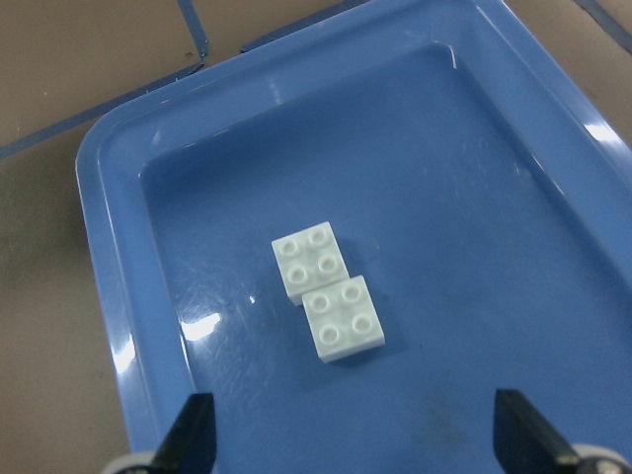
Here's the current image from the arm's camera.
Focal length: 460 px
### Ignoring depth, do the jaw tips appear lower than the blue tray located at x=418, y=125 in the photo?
yes

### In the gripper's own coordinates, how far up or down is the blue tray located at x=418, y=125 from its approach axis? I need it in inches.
up 4.5

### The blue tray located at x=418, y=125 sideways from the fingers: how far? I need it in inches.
right 1.9

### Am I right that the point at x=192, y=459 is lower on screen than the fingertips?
yes

